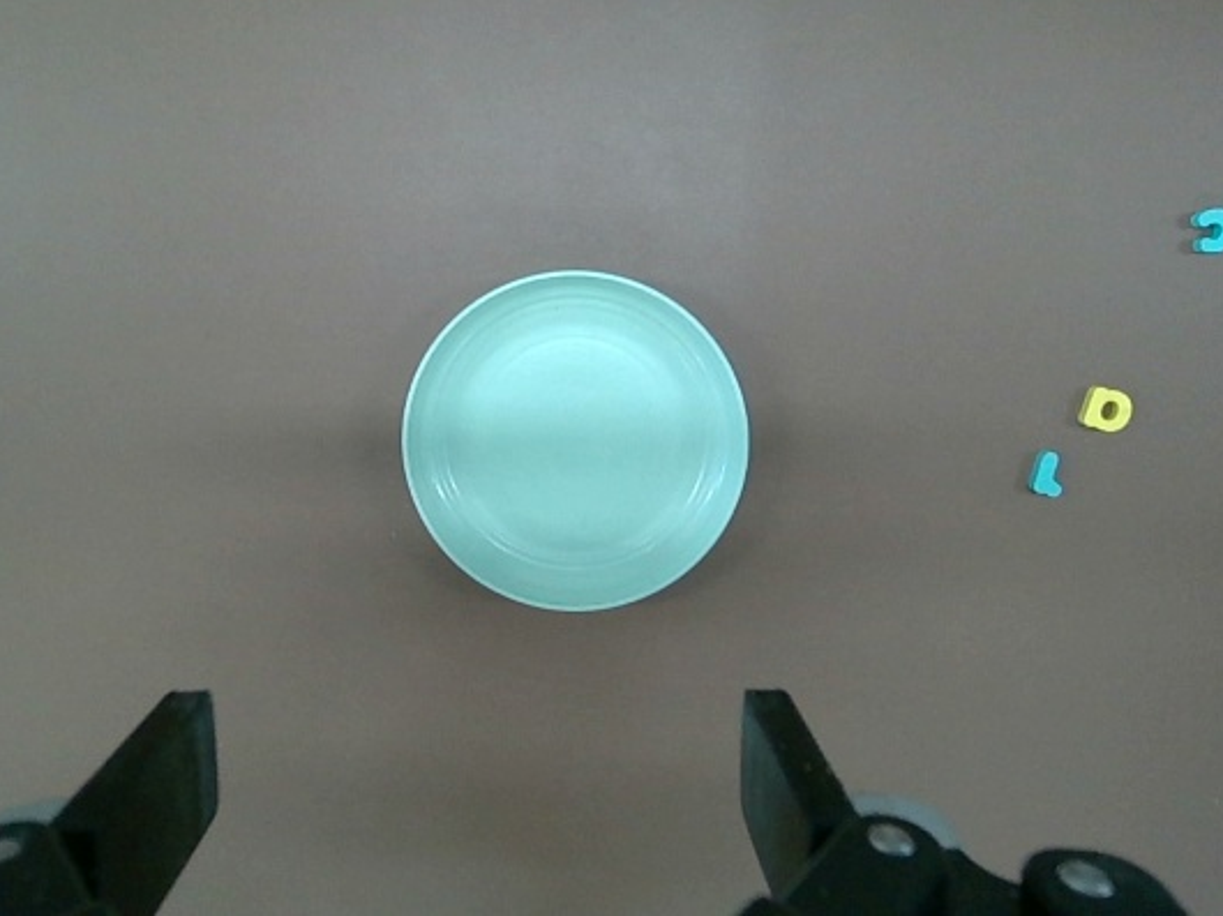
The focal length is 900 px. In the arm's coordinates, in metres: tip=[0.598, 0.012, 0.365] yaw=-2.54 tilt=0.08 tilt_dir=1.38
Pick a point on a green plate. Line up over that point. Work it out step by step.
Green plate: at (573, 418)
Going straight down, the gripper lands at: (555, 389)
Error right in the picture ≈ 0.011 m
Error up in the picture ≈ -0.017 m
Picture right, in the arm's axes = (cos(yaw), sin(yaw)) = (cos(-2.54), sin(-2.54)) = (-0.824, -0.566)
Picture up, in the arm's axes = (-sin(yaw), cos(yaw)) = (0.566, -0.824)
Move = error right × picture right + error up × picture up = 0.011 × (-0.824, -0.566) + (-0.017) × (0.566, -0.824) = (-0.019, 0.008) m
Target = tip + move = (0.598, 0.012) + (-0.019, 0.008) = (0.579, 0.020) m
Length of the move = √((-0.019)² + 0.008²) = 0.021 m
Already lined up (within 0.02 m)? 0.021 ≥ 0.02, so no
